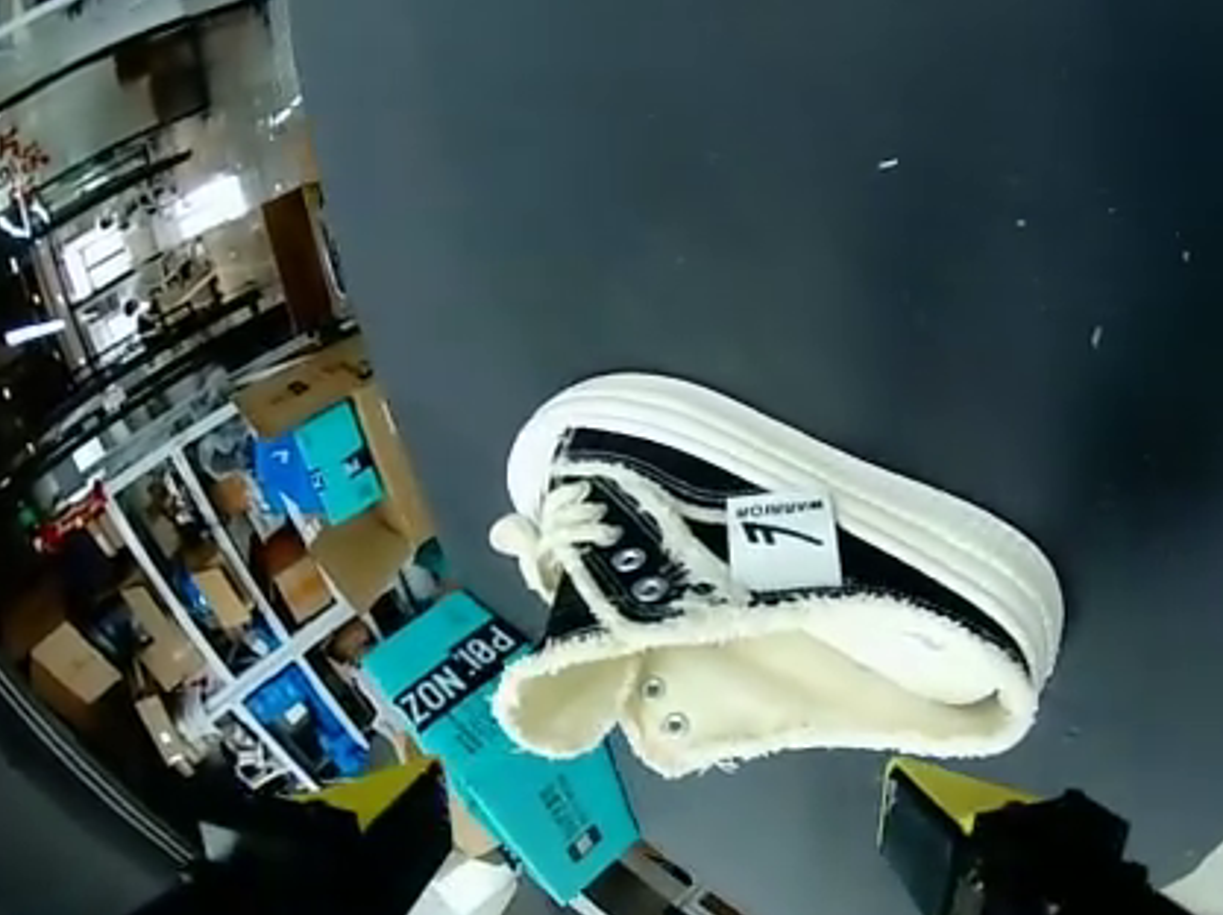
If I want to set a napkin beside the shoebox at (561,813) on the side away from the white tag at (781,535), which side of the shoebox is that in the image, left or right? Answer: left
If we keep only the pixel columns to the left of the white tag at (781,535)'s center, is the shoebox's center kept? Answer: yes
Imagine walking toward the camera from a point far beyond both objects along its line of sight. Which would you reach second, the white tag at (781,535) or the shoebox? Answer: the white tag
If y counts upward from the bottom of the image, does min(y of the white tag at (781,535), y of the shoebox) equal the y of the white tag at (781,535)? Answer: no
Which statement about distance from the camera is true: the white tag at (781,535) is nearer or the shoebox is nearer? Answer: the white tag is nearer
